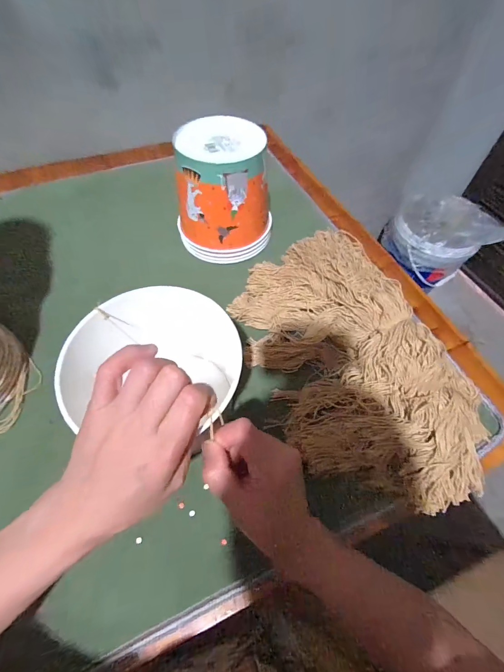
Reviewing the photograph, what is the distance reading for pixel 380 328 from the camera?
1.238 feet

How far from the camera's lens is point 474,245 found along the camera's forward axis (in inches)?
40.53

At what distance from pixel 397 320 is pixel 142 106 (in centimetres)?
68.5

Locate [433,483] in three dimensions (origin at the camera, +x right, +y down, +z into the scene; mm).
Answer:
(190, 154, 318)

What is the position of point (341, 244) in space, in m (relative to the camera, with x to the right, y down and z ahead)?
(0.142, -0.145, 0.480)

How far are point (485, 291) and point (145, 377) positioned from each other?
1567mm

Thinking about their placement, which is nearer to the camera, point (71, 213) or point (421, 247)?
point (71, 213)

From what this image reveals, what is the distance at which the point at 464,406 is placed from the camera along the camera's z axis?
37.9 cm

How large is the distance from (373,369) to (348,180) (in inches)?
39.34

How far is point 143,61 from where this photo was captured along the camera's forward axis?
607 millimetres

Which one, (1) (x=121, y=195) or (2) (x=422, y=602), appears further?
(1) (x=121, y=195)

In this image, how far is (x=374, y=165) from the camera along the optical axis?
1086mm

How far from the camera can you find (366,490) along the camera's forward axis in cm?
32.0

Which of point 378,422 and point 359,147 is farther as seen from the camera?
point 359,147

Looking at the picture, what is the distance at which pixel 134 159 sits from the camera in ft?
2.277

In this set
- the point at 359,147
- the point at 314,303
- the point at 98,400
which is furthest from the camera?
the point at 359,147

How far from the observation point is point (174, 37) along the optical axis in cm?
60.6

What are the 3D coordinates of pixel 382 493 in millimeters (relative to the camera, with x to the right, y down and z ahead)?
(137, 165, 319)

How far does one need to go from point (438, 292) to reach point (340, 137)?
2.305 feet

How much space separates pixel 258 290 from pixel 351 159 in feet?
2.936

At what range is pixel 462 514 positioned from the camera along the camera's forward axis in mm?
612

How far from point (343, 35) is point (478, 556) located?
1.285 m

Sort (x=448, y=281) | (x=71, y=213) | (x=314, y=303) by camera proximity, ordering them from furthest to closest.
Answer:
1. (x=448, y=281)
2. (x=71, y=213)
3. (x=314, y=303)
